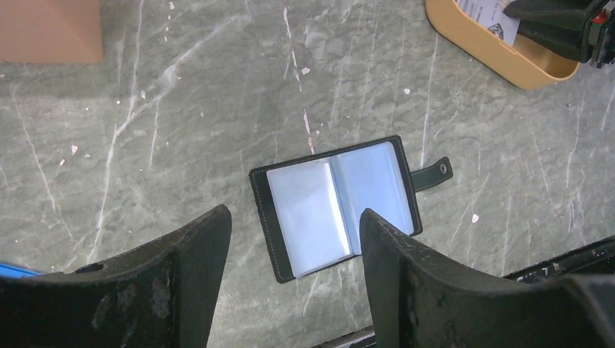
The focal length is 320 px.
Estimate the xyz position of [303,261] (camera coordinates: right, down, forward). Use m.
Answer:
(-0.004, 0.076, 0.278)

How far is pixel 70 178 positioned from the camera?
0.798ft

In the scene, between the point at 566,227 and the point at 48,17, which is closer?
the point at 48,17

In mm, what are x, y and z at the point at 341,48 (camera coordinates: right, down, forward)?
(34, -125, 317)

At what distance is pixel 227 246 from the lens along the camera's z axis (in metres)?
0.143

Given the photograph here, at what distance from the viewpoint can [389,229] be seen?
0.363ft

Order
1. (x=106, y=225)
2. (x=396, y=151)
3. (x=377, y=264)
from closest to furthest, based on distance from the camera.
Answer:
1. (x=377, y=264)
2. (x=106, y=225)
3. (x=396, y=151)

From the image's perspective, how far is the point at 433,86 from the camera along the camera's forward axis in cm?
34.6

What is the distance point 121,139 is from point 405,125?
0.265m

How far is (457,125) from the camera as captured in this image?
35.2 cm

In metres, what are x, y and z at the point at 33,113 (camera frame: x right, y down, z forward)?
(-0.208, -0.046, 0.239)

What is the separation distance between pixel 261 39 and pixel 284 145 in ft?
0.333

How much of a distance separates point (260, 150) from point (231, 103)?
0.161ft

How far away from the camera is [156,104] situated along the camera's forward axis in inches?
10.41

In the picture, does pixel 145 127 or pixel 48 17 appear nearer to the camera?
pixel 48 17

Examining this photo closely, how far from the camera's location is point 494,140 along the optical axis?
36.5cm

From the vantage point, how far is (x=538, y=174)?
38.2 centimetres

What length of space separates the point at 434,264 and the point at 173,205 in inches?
9.12

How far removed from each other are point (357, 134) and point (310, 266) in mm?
135

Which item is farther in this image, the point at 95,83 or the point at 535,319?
the point at 95,83

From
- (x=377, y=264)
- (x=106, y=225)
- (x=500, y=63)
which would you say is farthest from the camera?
(x=500, y=63)

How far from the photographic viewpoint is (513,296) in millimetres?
42

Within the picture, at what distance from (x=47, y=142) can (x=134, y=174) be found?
0.065m
